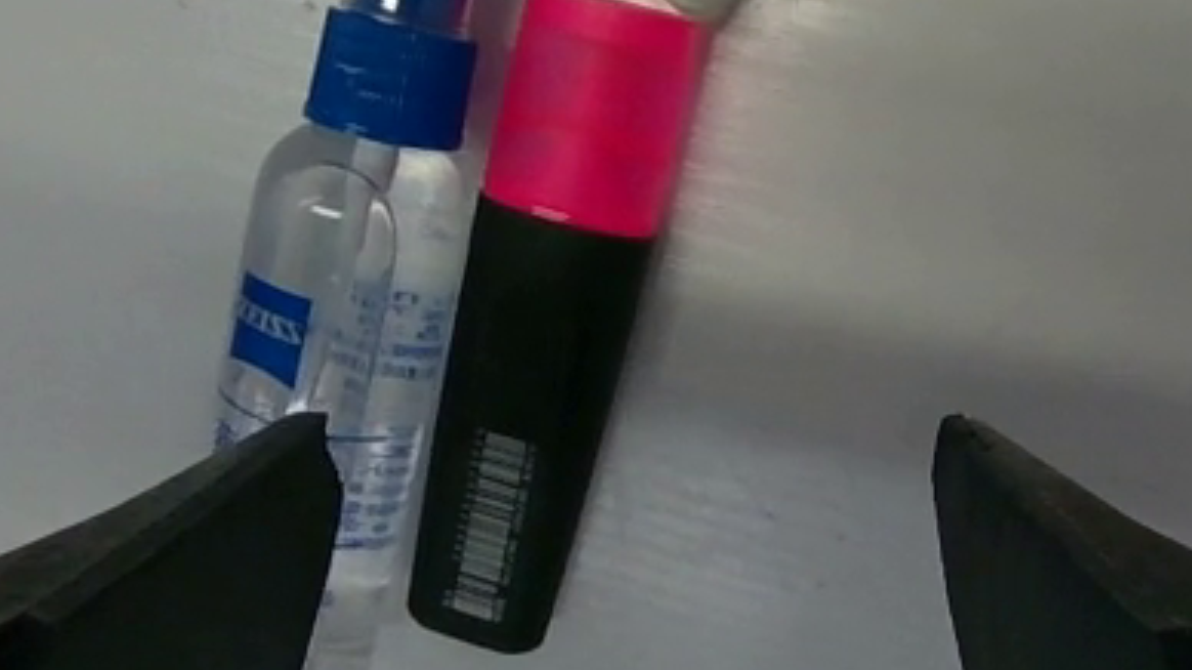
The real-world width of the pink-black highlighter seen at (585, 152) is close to 2.6 cm.
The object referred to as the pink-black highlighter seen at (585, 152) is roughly 10.3 cm long.
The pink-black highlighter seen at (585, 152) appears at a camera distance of 17.3 cm.
